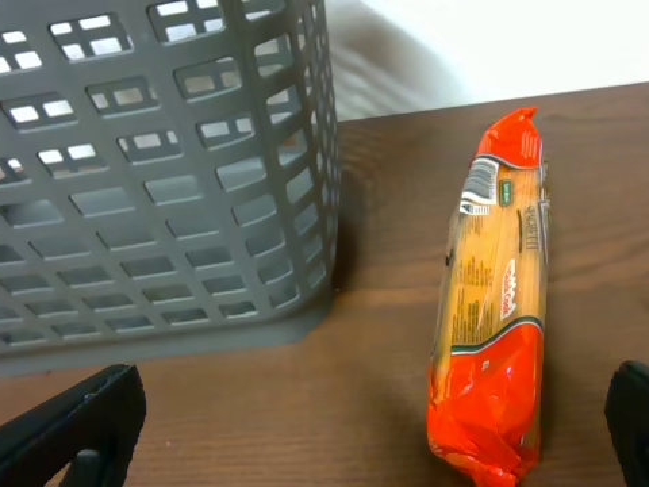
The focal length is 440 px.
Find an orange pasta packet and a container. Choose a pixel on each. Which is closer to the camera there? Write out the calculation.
Orange pasta packet: pixel (498, 311), depth ≈ 23.4 cm
Container: pixel (138, 176), depth ≈ 19.5 cm
Compare the depths: 19.5 < 23.4
Closer: container
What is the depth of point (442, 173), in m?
0.454
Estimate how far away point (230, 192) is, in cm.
20.8
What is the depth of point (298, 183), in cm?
24.8
